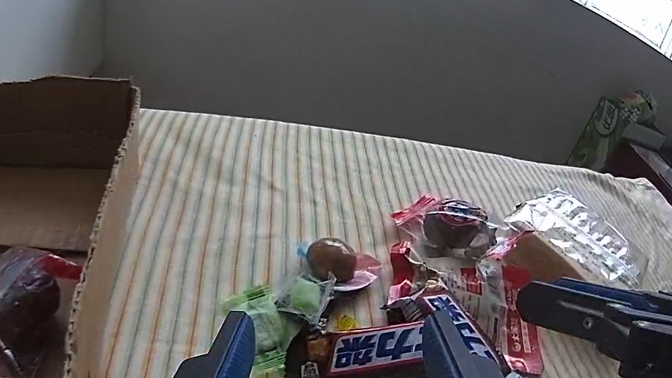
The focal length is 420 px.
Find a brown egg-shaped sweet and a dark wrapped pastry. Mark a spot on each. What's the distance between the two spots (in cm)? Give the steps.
Brown egg-shaped sweet: pixel (332, 258), depth ≈ 21.6 cm
Dark wrapped pastry: pixel (19, 305), depth ≈ 12.6 cm
Offset in the image plane ≈ 12.3 cm
Depth offset = 21.6 − 12.6 = 9.0 cm
Distance = √(offset in the image plane² + depth offset²) = √(12.3² + 9.0²) = 15.2 cm
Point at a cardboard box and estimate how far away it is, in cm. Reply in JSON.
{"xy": [97, 238], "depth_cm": 13.1}
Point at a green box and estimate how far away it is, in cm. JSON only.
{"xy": [611, 123], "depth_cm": 82.4}
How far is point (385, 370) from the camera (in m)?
0.166
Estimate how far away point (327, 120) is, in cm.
80.8
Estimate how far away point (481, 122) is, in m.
0.861
